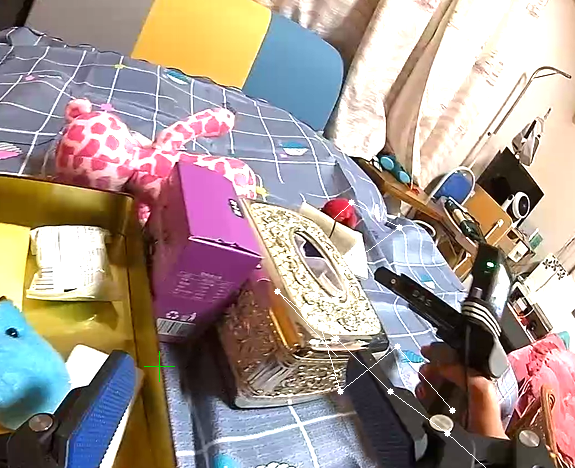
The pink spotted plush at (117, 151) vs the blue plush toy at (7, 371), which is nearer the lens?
the blue plush toy

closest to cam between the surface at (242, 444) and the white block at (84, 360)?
the white block at (84, 360)

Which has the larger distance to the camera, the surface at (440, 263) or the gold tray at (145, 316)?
the surface at (440, 263)

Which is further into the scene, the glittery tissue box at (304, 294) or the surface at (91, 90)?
the surface at (91, 90)

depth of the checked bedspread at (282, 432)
0.254 metres

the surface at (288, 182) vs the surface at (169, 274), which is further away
the surface at (288, 182)

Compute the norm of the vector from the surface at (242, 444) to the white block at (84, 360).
0.136 metres

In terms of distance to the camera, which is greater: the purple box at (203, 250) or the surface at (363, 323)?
the surface at (363, 323)

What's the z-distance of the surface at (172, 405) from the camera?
0.228 metres

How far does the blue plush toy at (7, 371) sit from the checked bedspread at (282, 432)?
0.221 metres

